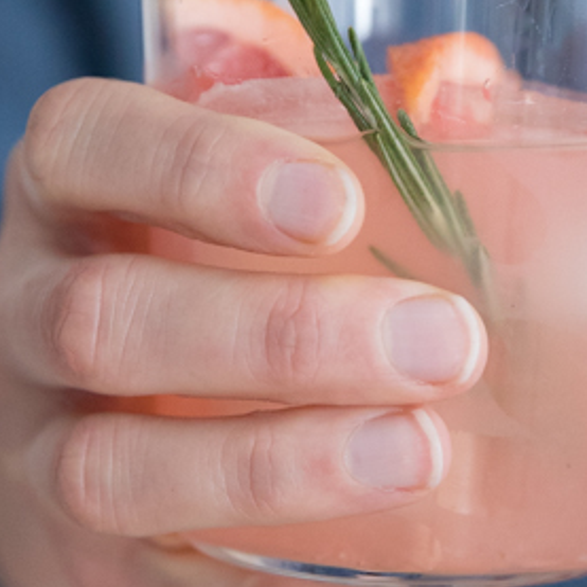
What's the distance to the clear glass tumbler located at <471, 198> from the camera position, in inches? approximately 13.4 inches
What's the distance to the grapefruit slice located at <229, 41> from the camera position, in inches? approximately 13.8 inches
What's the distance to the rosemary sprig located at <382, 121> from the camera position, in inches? approximately 13.0 inches
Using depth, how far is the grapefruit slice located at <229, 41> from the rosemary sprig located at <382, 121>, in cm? approximately 3.2 centimeters
